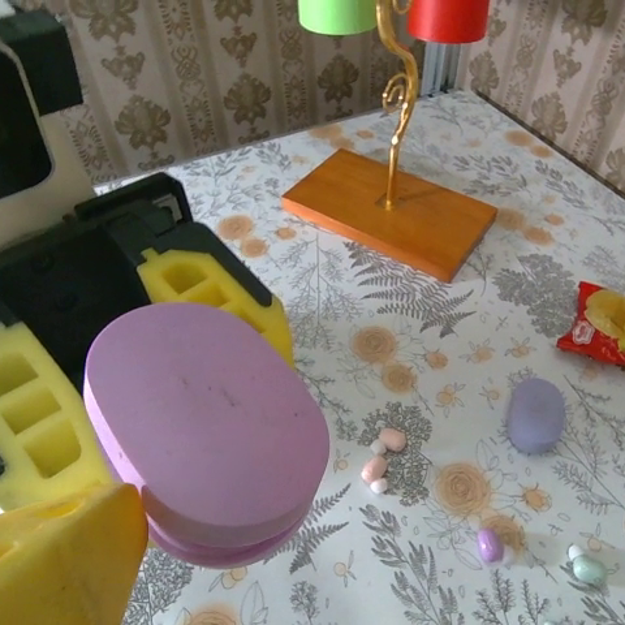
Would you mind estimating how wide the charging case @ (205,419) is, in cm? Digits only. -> 4.1
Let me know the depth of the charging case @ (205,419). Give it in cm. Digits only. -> 10.1
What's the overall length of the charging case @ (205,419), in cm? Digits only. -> 6.1
